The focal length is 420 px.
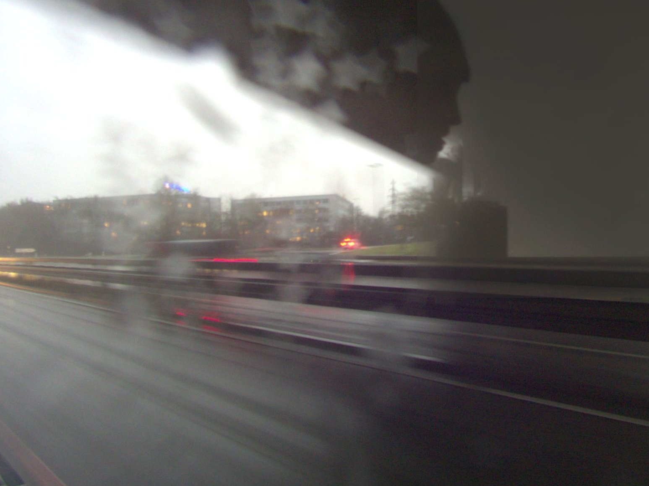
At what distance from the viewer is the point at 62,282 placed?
1855cm

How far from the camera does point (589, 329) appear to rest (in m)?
4.75

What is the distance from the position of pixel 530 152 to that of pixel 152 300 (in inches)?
698

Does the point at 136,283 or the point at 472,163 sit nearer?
the point at 136,283

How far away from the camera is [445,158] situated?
16.8 meters

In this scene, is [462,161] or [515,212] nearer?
[462,161]

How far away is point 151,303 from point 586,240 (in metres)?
28.5

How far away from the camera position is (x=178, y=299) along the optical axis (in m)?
12.6

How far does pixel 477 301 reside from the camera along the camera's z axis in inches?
221

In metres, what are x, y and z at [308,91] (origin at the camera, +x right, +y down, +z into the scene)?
(-0.05, -0.48, 1.35)

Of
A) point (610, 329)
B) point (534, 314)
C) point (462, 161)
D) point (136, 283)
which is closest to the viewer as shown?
point (610, 329)

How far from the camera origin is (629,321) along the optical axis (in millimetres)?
4555

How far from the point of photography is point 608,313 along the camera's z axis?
4.67 metres

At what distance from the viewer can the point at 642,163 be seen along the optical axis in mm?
15647

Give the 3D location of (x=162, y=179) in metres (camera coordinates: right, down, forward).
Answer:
(-30.16, -11.56, 77.29)

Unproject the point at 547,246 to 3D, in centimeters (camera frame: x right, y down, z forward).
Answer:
(1574, 24, 2989)

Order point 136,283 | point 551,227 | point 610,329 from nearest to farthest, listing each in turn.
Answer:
point 610,329, point 136,283, point 551,227

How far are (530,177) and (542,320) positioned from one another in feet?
80.5

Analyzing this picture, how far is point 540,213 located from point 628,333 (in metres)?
31.4

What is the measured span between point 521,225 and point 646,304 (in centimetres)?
3098

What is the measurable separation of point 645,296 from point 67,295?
50.6ft

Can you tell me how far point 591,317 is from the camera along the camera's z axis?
189 inches

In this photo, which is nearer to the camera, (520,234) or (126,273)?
(126,273)
